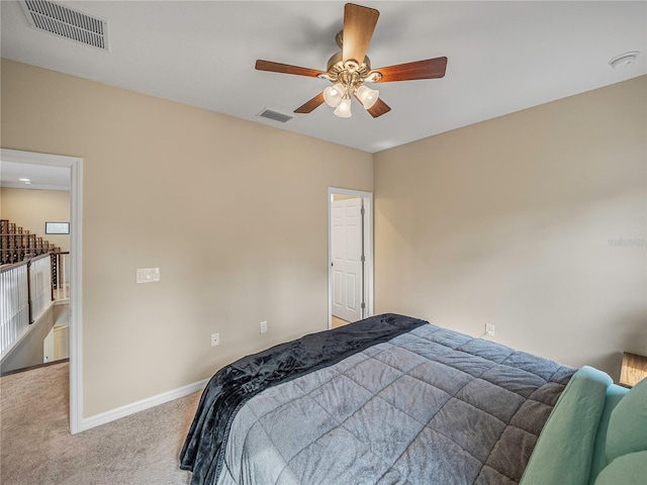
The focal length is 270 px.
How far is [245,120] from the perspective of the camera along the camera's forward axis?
2.84 meters

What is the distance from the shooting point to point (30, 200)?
6922 mm

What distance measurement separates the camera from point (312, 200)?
11.3 ft

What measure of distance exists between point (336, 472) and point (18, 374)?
372 cm

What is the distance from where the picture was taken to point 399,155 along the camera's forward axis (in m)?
3.77

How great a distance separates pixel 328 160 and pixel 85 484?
3557mm

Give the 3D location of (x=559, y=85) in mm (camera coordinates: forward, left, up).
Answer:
(2189, -1933, 1288)

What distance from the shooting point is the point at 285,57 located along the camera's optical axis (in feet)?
6.03

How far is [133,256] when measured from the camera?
2.26m

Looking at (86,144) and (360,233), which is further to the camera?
(360,233)

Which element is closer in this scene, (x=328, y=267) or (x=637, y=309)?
(x=637, y=309)

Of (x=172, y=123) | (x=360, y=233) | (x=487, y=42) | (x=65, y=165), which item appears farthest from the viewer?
(x=360, y=233)

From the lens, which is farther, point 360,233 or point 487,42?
point 360,233

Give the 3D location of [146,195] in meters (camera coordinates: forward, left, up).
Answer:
(2.31, 1.53, 0.41)

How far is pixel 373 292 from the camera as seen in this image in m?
4.16

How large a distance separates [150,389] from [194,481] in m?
1.28

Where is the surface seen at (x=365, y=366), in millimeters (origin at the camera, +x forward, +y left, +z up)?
(1641, -257, -760)

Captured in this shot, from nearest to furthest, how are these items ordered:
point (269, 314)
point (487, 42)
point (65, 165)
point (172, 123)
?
point (487, 42) → point (65, 165) → point (172, 123) → point (269, 314)

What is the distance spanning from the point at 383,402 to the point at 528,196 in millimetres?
2490

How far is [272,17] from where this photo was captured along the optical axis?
1.49 m

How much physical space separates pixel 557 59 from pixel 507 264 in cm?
177

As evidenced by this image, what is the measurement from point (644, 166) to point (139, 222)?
161 inches

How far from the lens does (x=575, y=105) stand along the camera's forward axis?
2336 mm
